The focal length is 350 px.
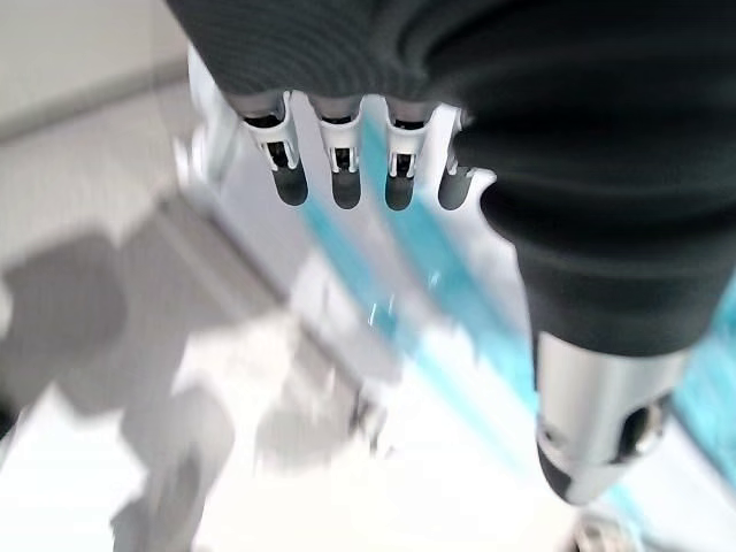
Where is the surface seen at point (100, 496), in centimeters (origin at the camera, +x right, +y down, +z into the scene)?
(-39.3, 29.2, 53.9)

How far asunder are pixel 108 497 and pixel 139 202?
18.05 inches

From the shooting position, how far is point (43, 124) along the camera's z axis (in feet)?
1.692

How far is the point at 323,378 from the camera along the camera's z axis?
0.726 metres

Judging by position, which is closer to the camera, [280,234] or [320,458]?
[280,234]

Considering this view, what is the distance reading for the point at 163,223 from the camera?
587 millimetres

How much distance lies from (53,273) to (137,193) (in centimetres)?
16.7

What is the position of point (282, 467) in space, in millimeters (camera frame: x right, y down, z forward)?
(-151, 316, 682)

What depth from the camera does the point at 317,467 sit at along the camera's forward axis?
71.8cm

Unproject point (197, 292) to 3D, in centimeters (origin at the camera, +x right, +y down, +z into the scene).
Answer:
(-28.3, -1.8, 61.3)

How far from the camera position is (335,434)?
0.738 m

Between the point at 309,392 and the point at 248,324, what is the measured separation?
7.25 inches

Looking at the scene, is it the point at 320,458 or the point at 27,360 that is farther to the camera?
the point at 320,458

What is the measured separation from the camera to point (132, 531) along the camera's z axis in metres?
0.559

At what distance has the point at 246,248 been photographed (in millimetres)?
648

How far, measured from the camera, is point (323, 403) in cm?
72.6

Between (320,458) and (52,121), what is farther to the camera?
(320,458)

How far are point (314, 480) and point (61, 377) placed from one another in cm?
46.5

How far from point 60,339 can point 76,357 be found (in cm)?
3.3

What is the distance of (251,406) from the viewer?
2.152 ft

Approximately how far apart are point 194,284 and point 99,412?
0.780 ft
